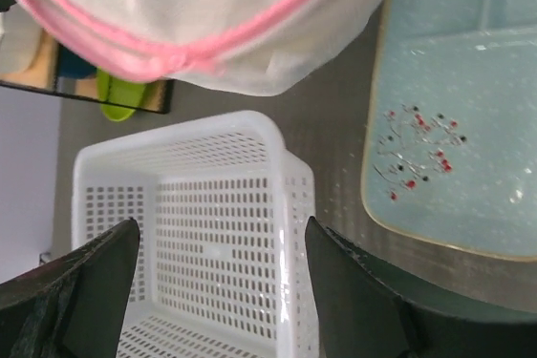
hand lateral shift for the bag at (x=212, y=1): Left by 0.2 in
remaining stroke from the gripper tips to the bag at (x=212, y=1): 3.6 in
